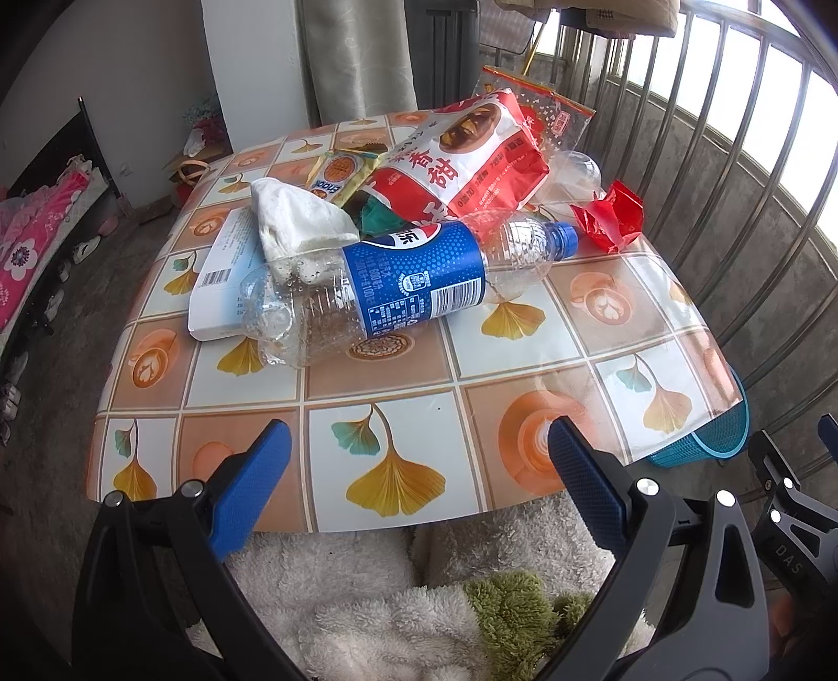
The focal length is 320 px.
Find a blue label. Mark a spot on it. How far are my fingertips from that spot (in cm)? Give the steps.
Where the fingertips would meet: pixel (420, 418), depth ≈ 13.1 cm
Blue label: pixel (414, 275), depth ≈ 17.8 cm
Forward = object depth − fingertip depth = 17.8 − 13.1 = 4.7 cm
Right of the fingertips ≈ -0.3 cm
Down from the fingertips ≈ -6.8 cm
Straight-line distance = √(forward² + right² + down²) = √(4.7² + (-0.3)² + (-6.8)²) = 8.3 cm
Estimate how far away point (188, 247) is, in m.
0.290
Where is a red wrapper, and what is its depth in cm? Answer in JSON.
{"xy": [612, 221], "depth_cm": 26.6}
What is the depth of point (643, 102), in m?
0.724
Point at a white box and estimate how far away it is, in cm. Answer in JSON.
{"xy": [216, 306], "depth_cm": 20.5}
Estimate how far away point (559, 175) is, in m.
0.292
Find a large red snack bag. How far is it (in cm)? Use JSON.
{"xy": [475, 157], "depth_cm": 23.7}
